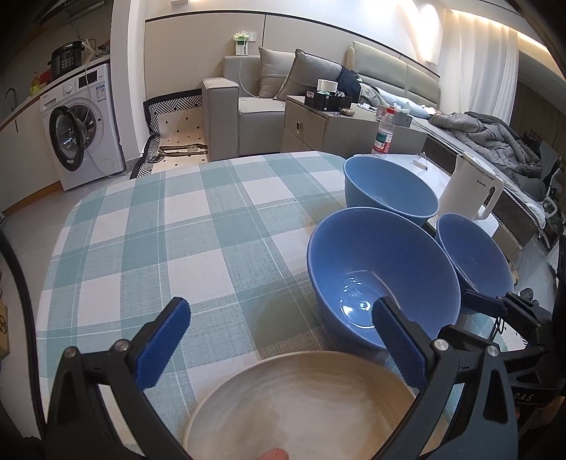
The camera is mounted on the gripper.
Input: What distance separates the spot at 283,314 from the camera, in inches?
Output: Around 9.0 in.
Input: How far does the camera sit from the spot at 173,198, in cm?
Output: Roughly 35.3 cm.
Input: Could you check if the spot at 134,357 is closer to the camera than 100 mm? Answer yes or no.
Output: Yes
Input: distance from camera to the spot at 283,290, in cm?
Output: It's about 25.0 cm away.
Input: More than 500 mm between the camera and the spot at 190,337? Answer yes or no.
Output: No
